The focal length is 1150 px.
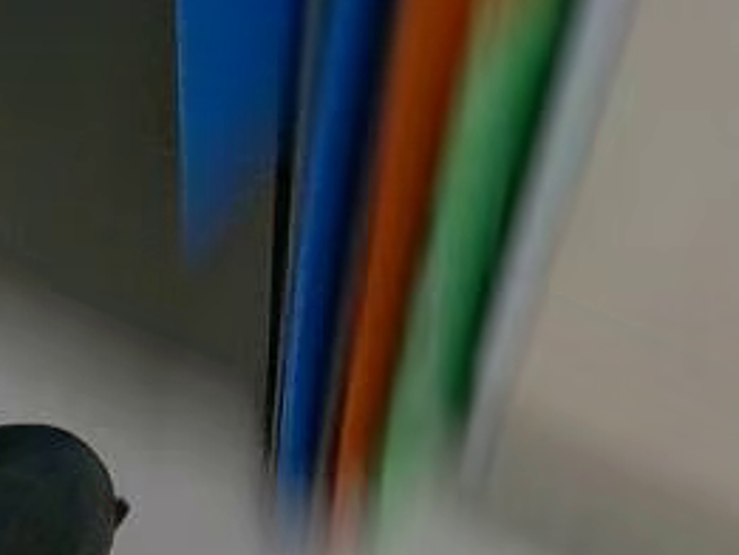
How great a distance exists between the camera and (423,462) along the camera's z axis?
0.882 metres

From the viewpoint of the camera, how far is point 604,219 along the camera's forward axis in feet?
2.090

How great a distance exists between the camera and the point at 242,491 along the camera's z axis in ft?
2.952

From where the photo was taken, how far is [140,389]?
0.956m

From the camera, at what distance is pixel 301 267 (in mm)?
660

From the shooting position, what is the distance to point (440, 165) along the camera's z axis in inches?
23.77

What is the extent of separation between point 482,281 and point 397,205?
0.138 m

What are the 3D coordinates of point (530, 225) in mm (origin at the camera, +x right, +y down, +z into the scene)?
(92, -29, 664)

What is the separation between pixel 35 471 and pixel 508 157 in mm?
584

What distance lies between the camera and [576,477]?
2.551 ft

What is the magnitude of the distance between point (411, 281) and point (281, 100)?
5.37 inches

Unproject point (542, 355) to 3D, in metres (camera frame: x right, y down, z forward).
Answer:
(0.110, 0.051, 0.727)

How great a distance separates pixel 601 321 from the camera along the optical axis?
686mm

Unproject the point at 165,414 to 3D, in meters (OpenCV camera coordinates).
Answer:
(-0.170, 0.115, 0.940)

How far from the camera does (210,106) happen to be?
53.2 cm
